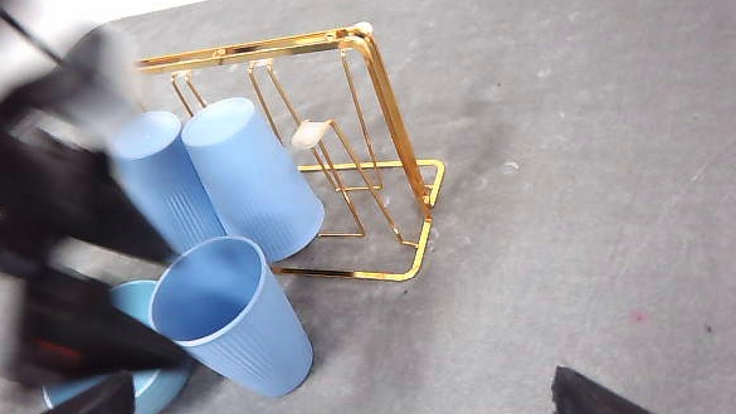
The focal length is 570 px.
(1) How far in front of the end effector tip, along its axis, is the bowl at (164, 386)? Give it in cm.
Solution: about 24.3 centimeters
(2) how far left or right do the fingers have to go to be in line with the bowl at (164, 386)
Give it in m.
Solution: 0.129 meters to the left
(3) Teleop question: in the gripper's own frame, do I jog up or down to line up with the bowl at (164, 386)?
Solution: down
